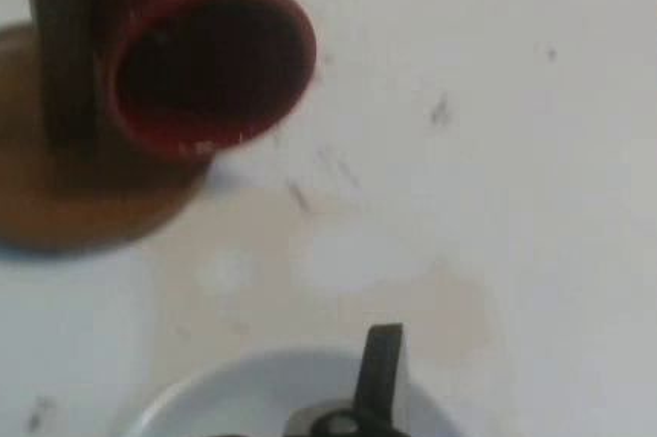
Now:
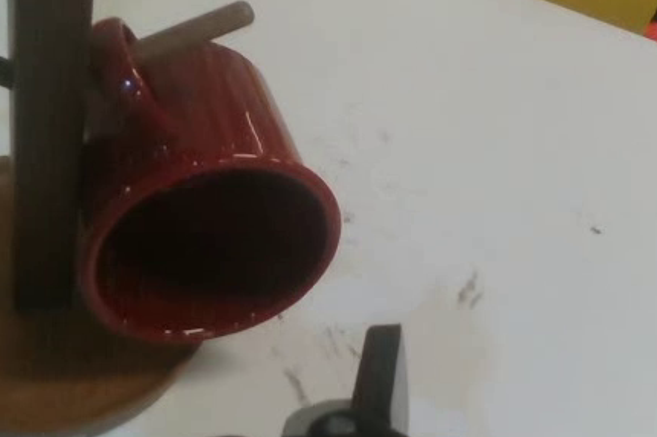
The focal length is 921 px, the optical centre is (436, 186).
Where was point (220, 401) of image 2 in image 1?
[234, 208]
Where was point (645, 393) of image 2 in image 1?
[599, 181]
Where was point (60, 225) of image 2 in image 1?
[79, 62]
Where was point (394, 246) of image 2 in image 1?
[371, 79]
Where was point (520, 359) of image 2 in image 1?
[488, 162]
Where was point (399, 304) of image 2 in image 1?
[379, 126]
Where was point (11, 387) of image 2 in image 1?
[57, 203]
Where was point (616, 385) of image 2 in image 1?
[574, 177]
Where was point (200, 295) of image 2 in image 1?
[205, 118]
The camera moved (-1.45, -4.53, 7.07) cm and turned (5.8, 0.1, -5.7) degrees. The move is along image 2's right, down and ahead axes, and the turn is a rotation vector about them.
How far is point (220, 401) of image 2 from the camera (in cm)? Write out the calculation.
In image 1: (234, 208)
Lens distortion: small
Corrected for the turn = (234, 208) rotated by (-5.8, -0.1, 5.7) degrees = (225, 281)
Shift in y = 281 - 401 = -120 px
Pixels from centre = 281 - 186 = 95 px
Depth = (focal length × move down - pixels from centre × move ahead) / shift = (921 × (-4.53) - 95 × 7.07) / (-120) = (-4172.13 - 671.65) / (-120) = -4843.78 / (-120) = 40.4 cm
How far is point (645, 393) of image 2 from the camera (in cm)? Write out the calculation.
In image 1: (599, 181)
Lens distortion: small
Corrected for the turn = (599, 181) rotated by (-5.8, -0.1, 5.7) degrees = (593, 291)
Shift in y = 291 - 393 = -102 px
Pixels from centre = 291 - 186 = 105 px
Depth = (focal length × move down - pixels from centre × move ahead) / shift = (921 × (-4.53) - 105 × 7.07) / (-102) = (-4172.13 - 742.35) / (-102) = -4914.48 / (-102) = 48.2 cm
